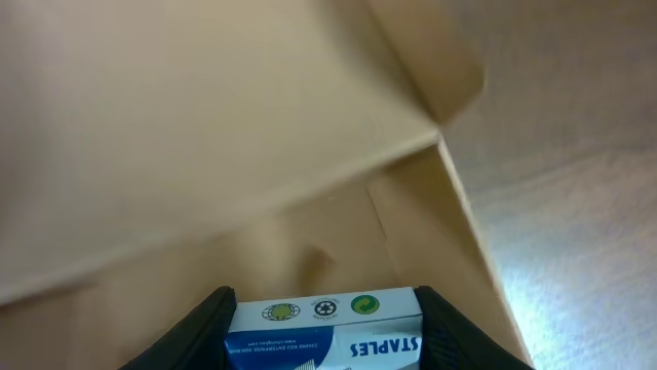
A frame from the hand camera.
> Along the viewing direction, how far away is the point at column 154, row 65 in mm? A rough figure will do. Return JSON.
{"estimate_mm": 228}
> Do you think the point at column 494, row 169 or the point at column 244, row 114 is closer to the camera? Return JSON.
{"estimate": "point at column 244, row 114"}
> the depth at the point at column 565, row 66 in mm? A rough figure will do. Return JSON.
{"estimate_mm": 307}
